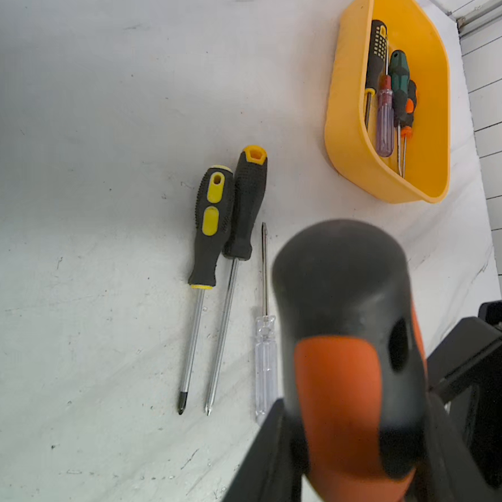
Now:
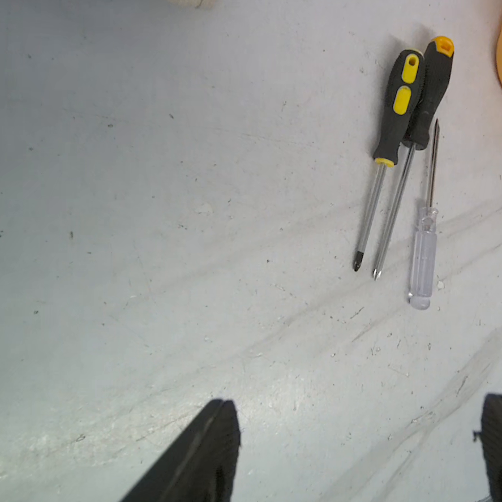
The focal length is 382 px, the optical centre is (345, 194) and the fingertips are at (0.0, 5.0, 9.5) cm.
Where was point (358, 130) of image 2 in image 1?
[167, 260]
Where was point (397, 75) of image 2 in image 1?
[203, 196]
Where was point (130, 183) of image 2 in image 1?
out of view
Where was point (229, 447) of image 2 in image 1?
out of view
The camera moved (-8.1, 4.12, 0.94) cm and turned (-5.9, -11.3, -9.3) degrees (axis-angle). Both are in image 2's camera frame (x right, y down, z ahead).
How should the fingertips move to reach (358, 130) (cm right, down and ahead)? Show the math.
In image 1: (167, 260)
Lens distortion: small
With the camera's turn undone = (167, 260) rotated by (5.9, 11.3, 9.3) degrees = (248, 196)
Parallax in x = 248 - 358 = -110 px
Pixels from centre = 248 - 345 = -97 px
Depth = (focal length * move right - pixels from centre * move ahead) / parallax = (382 * (-8.1) - (-97) * 0.94) / (-110) = (-3094.2 - (-91.18)) / (-110) = -3003.02 / (-110) = 27.3 cm
Right of the camera: about 0.9 cm
Down from the camera: about -4.3 cm
Offset = (right, down, depth) - fingertips = (0.9, -4.3, 27.3) - (0.0, 5.0, 9.5) = (0.9, -9.3, 17.8) cm
Between the fingers? no
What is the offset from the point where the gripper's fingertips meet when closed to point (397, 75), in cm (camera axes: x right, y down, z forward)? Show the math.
In image 1: (203, 196)
Lens distortion: small
With the camera's turn undone = (203, 196) rotated by (5.9, 11.3, 9.3) degrees = (287, 141)
Parallax in x = 287 - 397 = -110 px
Pixels from centre = 287 - 345 = -58 px
Depth = (focal length * move right - pixels from centre * move ahead) / parallax = (382 * (-8.1) - (-58) * 0.94) / (-110) = (-3094.2 - (-54.52)) / (-110) = -3039.68 / (-110) = 27.6 cm
Right of the camera: about 3.8 cm
Down from the camera: about -8.1 cm
Offset = (right, down, depth) - fingertips = (3.8, -8.1, 27.6) - (0.0, 5.0, 9.5) = (3.8, -13.1, 18.1) cm
Between the fingers? no
